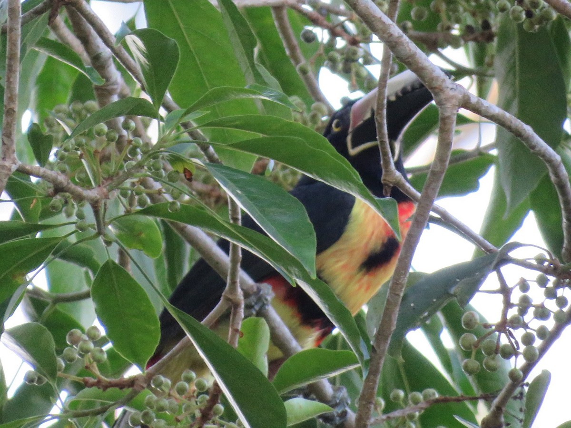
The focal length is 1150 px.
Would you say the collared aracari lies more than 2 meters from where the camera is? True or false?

False.

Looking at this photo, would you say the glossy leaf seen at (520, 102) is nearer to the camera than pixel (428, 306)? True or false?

False.

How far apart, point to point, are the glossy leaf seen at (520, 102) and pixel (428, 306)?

Approx. 0.196 meters.

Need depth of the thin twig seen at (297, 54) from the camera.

Approx. 0.949 meters.

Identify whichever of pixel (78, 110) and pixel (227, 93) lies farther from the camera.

Pixel (78, 110).

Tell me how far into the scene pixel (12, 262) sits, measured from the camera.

Approx. 0.607 meters.

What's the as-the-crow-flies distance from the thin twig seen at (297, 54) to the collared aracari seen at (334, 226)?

Approx. 0.154 meters.

